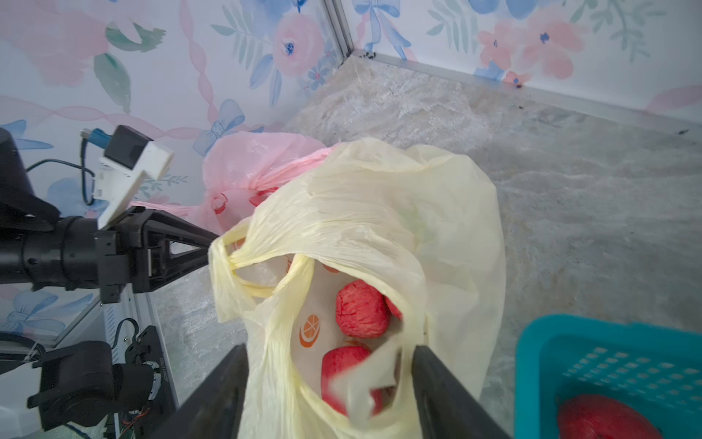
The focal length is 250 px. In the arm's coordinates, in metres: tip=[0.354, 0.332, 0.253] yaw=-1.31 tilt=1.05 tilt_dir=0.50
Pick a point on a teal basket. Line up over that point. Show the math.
Teal basket: at (564, 363)
Spot straight below the gripper: (414, 372)
Error right in the image: about 0.133 m
Error up in the image: about 0.007 m
Image right, in the arm's axes = (cos(yaw), sin(yaw)) = (cos(-1.31), sin(-1.31)) = (0.258, -0.966)
Image up, in the arm's axes = (-sin(yaw), cos(yaw)) = (0.966, 0.258)
Move = error right * image right + error up * image up = 0.133 * (0.258, -0.966) + 0.007 * (0.966, 0.258) = (0.041, -0.127) m
New position = tip + move = (0.354, 0.332) + (0.041, -0.127) = (0.395, 0.205) m
Distance to move = sqrt(0.041^2 + (-0.127)^2) = 0.133 m
Lined up already (within 0.02 m)? 0.133 >= 0.02, so no
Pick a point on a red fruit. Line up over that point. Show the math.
Red fruit: at (593, 416)
Spot straight below the gripper: (414, 372)
Error right in the image: about 0.137 m
Error up in the image: about -0.027 m
Image right, in the arm's axes = (cos(yaw), sin(yaw)) = (cos(-1.31), sin(-1.31)) = (0.258, -0.966)
Image up, in the arm's axes = (-sin(yaw), cos(yaw)) = (0.966, 0.258)
Move = error right * image right + error up * image up = 0.137 * (0.258, -0.966) + (-0.027) * (0.966, 0.258) = (0.009, -0.139) m
New position = tip + move = (0.354, 0.332) + (0.009, -0.139) = (0.363, 0.193) m
Distance to move = sqrt(0.009^2 + (-0.139)^2) = 0.139 m
Lined up already (within 0.02 m)? 0.139 >= 0.02, so no
